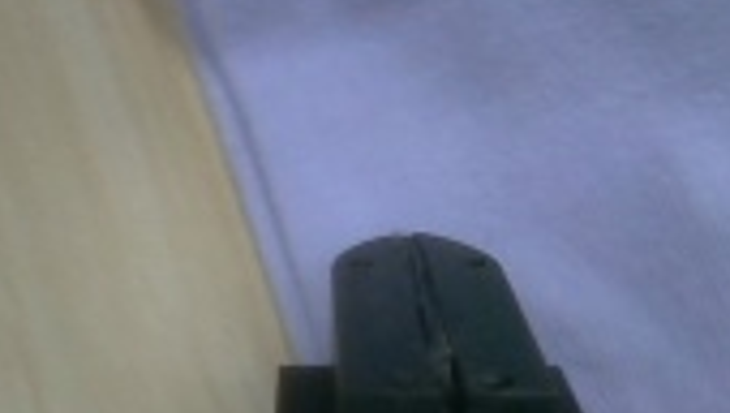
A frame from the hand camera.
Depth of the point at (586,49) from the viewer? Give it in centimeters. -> 13.4 cm.
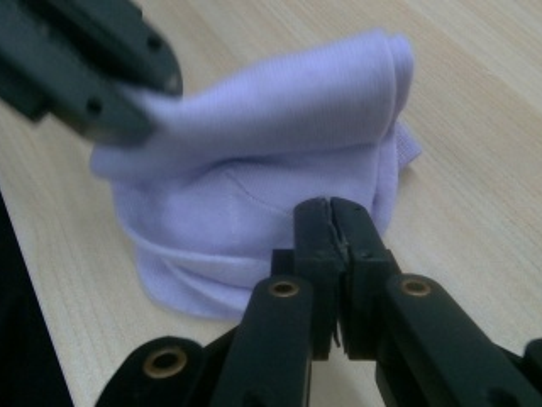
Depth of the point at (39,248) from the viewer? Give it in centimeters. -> 13.7 cm.
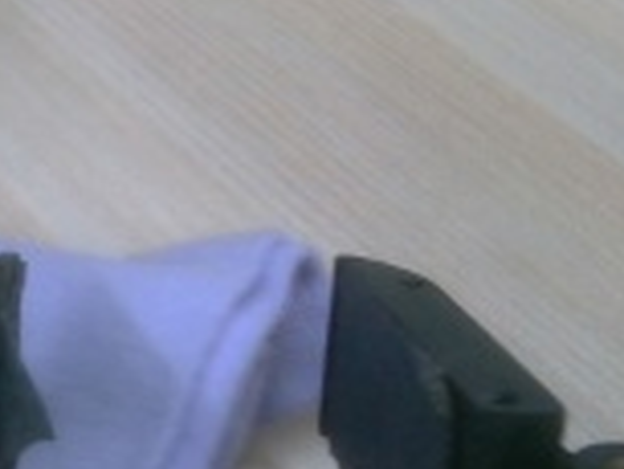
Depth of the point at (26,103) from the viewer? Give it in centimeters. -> 16.2 cm.
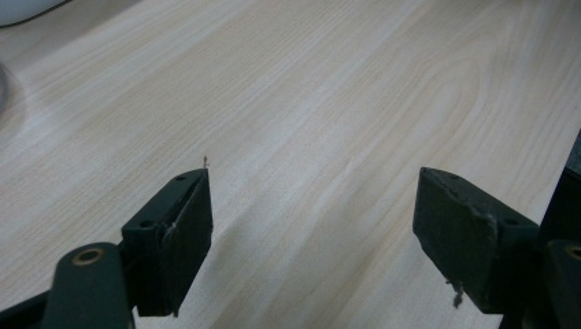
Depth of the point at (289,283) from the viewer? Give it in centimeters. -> 11.3 cm.
